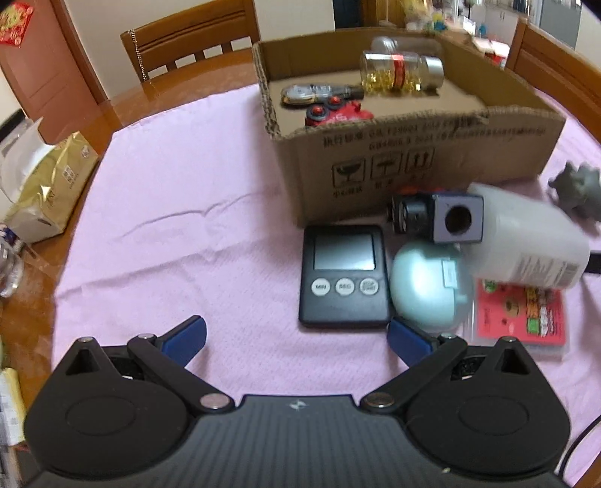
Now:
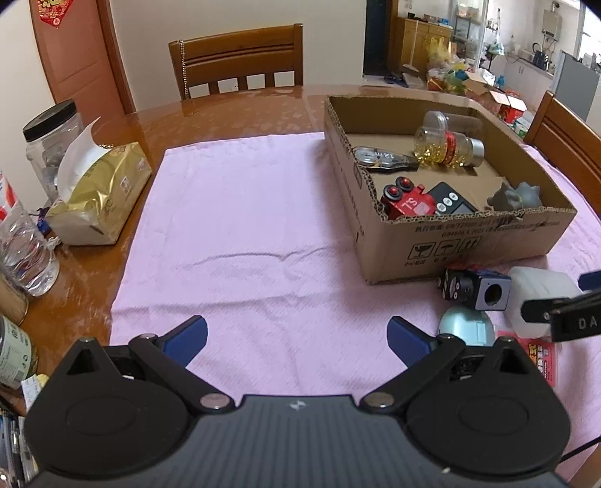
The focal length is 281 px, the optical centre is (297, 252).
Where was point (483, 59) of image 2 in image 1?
[461, 7]
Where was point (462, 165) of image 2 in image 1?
[420, 88]
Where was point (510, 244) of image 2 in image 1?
[481, 160]
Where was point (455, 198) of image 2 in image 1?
hidden
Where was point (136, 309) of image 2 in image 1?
[73, 289]
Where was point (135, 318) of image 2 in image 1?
[74, 299]
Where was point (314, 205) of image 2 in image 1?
[244, 153]
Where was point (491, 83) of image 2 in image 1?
[472, 31]
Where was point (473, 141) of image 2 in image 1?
[429, 60]
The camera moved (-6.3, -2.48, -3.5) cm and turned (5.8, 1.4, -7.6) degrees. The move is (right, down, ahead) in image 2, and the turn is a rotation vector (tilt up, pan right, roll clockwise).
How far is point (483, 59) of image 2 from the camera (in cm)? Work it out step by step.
Same point in image 1: (461, 7)
Lens distortion: too large to triangulate
Estimated depth ≈ 270.5 cm
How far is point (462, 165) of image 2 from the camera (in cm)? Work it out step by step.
Same point in image 1: (420, 88)
Lens distortion: too large to triangulate
Estimated depth ≈ 31.8 cm
